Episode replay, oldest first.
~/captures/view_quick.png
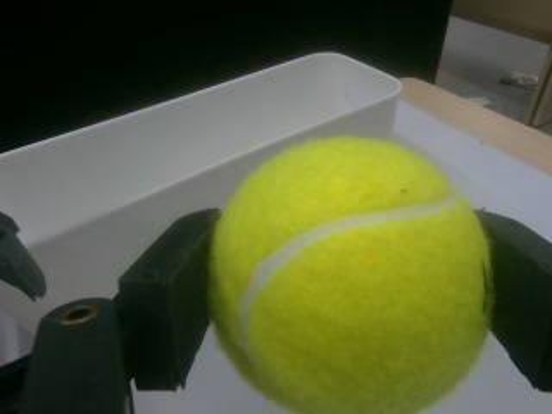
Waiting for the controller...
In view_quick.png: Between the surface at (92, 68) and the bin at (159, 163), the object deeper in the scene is the surface at (92, 68).
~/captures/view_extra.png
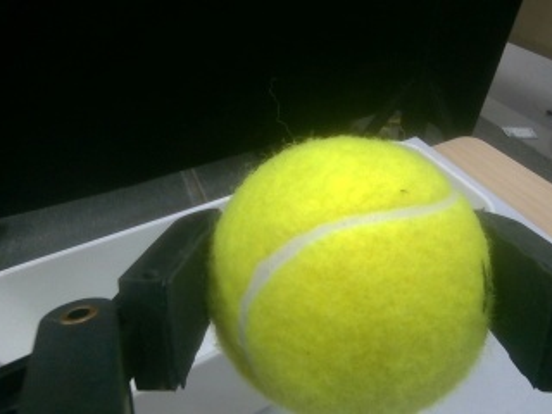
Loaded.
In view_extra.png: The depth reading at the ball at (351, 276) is 6.8 cm.
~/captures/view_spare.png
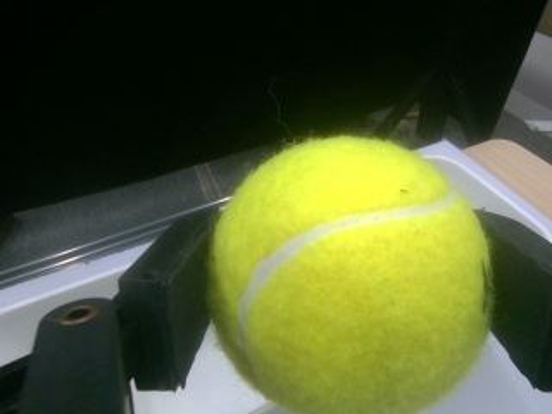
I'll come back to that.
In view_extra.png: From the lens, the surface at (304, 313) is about 6.9 cm away.
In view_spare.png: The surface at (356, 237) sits 6.8 cm from the camera.
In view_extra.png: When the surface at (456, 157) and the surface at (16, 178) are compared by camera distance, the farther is the surface at (16, 178).
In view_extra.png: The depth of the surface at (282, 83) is 120.1 cm.
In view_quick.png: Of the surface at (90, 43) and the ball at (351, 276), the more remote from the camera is the surface at (90, 43).
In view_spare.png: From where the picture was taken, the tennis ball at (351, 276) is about 6.7 cm away.
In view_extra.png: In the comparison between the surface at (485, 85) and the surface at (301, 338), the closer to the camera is the surface at (301, 338).
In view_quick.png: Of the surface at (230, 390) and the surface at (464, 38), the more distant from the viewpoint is the surface at (464, 38).
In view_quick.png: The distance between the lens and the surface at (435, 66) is 129.8 cm.
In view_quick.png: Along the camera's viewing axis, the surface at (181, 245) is 7.9 cm out.
